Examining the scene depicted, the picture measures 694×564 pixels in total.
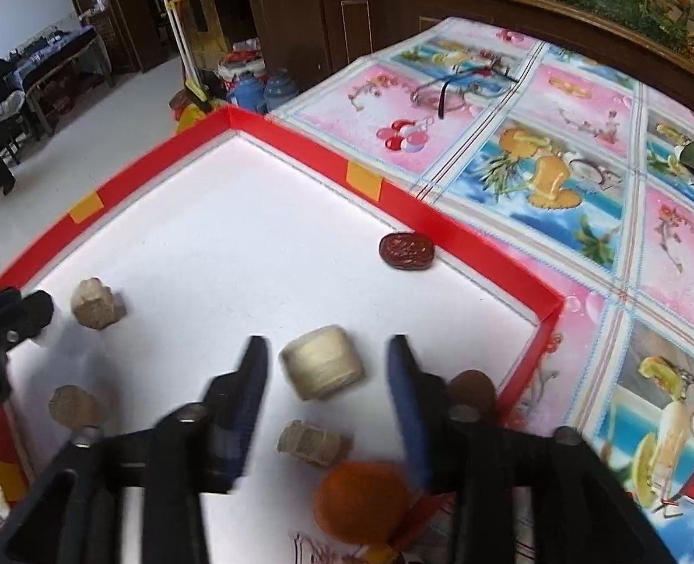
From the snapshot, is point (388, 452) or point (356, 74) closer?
point (388, 452)

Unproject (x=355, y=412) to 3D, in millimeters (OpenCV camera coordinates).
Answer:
(4, 55, 146)

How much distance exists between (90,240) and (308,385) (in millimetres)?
197

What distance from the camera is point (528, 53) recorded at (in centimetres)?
33.9

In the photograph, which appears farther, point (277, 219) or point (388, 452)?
point (277, 219)

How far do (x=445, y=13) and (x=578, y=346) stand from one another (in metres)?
1.227

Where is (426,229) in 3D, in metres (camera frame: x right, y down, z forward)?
(0.042, -0.027, 0.184)

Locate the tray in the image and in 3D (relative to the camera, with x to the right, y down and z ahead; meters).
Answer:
(481, 256), at (0.066, -0.012, 0.167)

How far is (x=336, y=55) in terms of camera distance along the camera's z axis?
1215 millimetres

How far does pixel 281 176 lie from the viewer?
22.9cm

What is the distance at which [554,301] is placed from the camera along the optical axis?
14.4 centimetres

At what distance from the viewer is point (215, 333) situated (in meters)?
0.167

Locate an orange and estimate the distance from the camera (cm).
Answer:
(361, 502), 10.1 cm

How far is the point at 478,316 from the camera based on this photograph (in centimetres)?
16.8

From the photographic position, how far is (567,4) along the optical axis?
68.5cm

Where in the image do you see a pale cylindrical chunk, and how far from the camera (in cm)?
[324, 362], 13.3 cm

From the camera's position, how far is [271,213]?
21.0 cm

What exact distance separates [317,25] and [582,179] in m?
1.294

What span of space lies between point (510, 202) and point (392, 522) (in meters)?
0.199

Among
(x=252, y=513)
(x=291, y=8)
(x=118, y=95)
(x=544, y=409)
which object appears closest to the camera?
(x=252, y=513)
